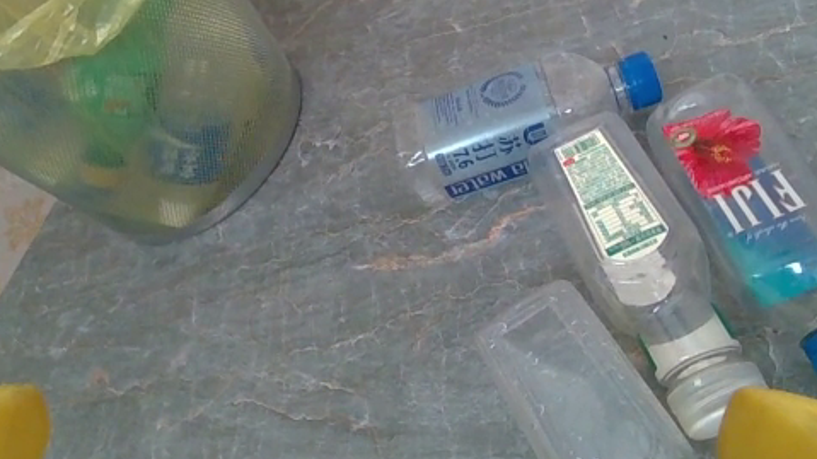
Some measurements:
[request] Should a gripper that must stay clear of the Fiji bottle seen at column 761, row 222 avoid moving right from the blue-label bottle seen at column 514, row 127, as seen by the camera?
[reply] yes
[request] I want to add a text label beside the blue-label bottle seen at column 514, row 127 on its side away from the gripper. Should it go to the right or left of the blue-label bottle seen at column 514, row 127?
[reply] right
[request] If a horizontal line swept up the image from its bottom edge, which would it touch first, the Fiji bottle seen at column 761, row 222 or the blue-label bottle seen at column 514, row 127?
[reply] the Fiji bottle
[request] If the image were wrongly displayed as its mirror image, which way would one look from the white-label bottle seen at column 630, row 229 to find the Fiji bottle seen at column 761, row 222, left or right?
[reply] left
